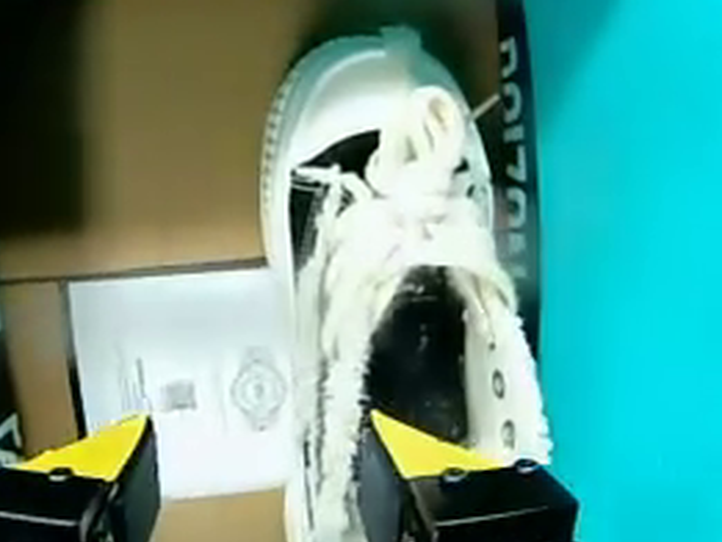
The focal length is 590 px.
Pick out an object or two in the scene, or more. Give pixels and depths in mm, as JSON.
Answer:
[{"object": "sneaker", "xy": [396, 319], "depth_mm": 203}, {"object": "white paper sheet", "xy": [192, 371], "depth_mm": 258}]

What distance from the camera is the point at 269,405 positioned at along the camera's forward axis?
26.8 cm

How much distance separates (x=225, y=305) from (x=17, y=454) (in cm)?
12.1

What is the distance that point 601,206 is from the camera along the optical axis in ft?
0.727

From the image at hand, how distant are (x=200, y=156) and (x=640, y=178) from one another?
18.3cm

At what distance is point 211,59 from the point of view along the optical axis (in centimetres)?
24.2

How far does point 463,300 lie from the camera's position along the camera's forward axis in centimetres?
20.1

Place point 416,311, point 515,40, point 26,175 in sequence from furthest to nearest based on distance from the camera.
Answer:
point 515,40 > point 26,175 > point 416,311

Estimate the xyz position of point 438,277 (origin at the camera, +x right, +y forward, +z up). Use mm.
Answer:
(26, 196, -2)

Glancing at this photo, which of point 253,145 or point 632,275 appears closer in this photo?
point 632,275

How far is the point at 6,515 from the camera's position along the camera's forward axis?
72mm

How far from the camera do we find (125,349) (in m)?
0.249

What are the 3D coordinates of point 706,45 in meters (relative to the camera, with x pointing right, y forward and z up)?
(0.118, 0.160, 0.069)

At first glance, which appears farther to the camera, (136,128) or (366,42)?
(136,128)

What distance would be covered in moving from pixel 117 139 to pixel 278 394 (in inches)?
5.43

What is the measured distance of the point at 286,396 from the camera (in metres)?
0.270

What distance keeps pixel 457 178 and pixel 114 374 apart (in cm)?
17.3

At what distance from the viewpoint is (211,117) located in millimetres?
245
